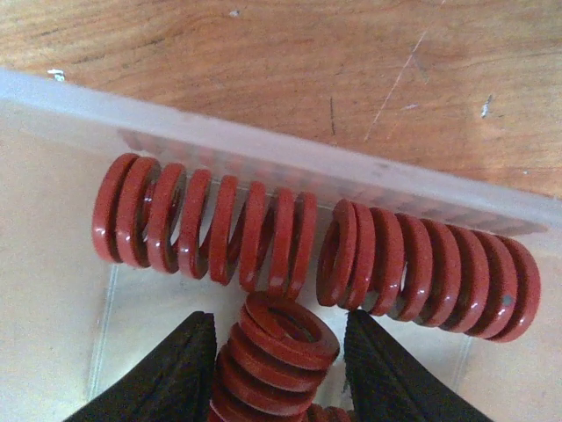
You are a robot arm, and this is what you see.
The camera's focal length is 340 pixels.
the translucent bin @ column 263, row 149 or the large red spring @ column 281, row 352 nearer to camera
the large red spring
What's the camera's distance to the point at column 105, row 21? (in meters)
~0.103 metres
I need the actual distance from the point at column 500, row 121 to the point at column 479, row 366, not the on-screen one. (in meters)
~0.085 metres
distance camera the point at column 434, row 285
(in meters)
~0.083 metres
